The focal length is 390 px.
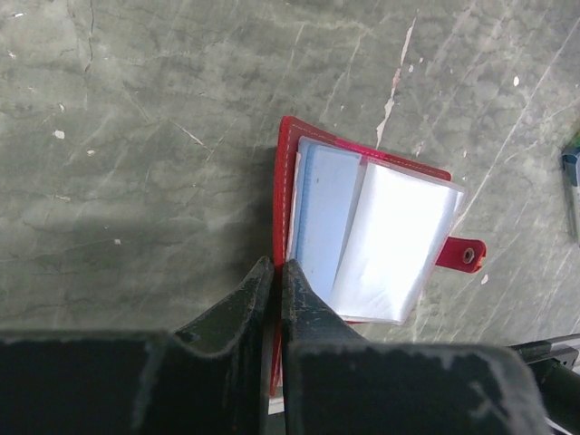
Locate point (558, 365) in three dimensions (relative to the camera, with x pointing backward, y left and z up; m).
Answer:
(-0.452, -0.318, -0.175)

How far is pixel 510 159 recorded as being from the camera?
11.81 inches

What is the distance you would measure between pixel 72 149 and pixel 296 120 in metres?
0.080

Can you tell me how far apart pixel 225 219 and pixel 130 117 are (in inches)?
2.31

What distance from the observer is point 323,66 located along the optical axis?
0.605ft

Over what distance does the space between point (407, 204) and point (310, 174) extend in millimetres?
62

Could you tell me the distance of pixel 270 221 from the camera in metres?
0.193

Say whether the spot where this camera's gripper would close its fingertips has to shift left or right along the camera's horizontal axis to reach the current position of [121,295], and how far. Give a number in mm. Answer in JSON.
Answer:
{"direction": "left", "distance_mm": 66}

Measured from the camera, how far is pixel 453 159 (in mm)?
260

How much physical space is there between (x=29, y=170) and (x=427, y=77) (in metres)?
0.202

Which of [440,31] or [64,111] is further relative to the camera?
[440,31]

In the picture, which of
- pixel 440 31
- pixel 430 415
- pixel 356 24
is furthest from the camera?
pixel 440 31

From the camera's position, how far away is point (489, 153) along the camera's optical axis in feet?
0.926

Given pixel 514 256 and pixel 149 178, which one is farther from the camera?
pixel 514 256

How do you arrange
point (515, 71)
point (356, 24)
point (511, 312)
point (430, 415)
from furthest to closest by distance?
point (511, 312)
point (515, 71)
point (356, 24)
point (430, 415)

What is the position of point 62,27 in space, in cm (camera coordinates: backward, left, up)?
(-12.7, 7.4, 6.2)

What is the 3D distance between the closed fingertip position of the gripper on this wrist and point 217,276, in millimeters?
48

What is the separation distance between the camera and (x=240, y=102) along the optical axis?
167 mm

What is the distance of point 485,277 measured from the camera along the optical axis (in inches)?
12.98

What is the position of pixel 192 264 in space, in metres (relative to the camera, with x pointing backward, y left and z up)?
(-0.176, 0.044, -0.021)

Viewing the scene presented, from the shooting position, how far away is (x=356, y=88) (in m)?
0.199

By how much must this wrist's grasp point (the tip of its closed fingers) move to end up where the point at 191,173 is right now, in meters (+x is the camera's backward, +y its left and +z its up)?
(-0.015, 0.037, 0.037)

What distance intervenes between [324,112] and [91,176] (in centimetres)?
10.8

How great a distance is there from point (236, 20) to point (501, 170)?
0.235 metres

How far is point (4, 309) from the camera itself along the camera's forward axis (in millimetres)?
140

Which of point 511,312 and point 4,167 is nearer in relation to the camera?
point 4,167

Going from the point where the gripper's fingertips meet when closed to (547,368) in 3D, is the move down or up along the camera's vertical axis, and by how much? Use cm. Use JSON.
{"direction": "down", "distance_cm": 15.7}
